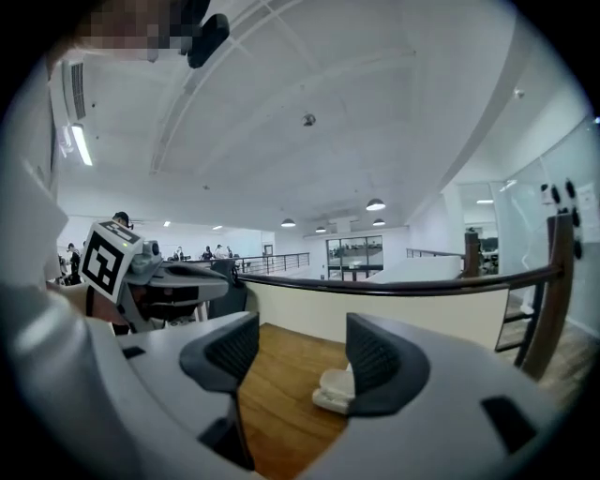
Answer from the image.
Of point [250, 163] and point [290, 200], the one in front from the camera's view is point [250, 163].
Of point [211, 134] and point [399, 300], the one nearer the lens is point [399, 300].
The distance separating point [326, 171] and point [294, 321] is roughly 4.06 m.
